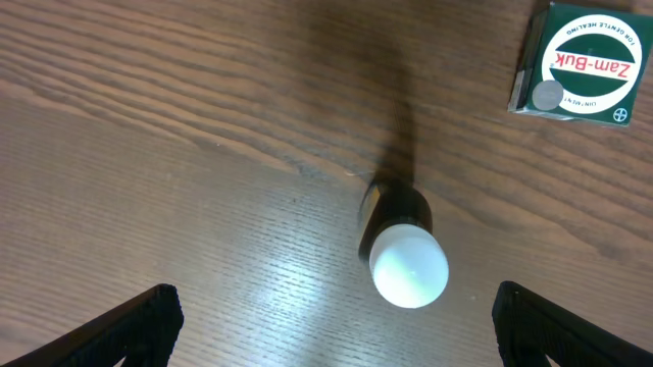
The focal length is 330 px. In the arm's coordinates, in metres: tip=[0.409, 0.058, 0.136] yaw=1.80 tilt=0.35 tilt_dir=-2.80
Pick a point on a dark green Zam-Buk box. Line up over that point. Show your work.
Dark green Zam-Buk box: at (588, 44)
Going straight down, the gripper lands at: (336, 209)
Error right in the picture ≈ 0.145 m
Error up in the picture ≈ 0.107 m
Picture right, in the arm's axes = (cos(yaw), sin(yaw)) = (cos(1.80), sin(1.80)) = (-0.227, 0.974)
Picture up, in the arm's axes = (-sin(yaw), cos(yaw)) = (-0.974, -0.227)
Move = error right × picture right + error up × picture up = 0.145 × (-0.227, 0.974) + 0.107 × (-0.974, -0.227) = (-0.137, 0.117) m
Goal = tip + move = (0.409, 0.058) + (-0.137, 0.117) = (0.272, 0.175) m
Distance to move = √((-0.137)² + 0.117²) = 0.180 m
Lined up before moving (within 0.02 m)? 0.180 ≥ 0.02, so no
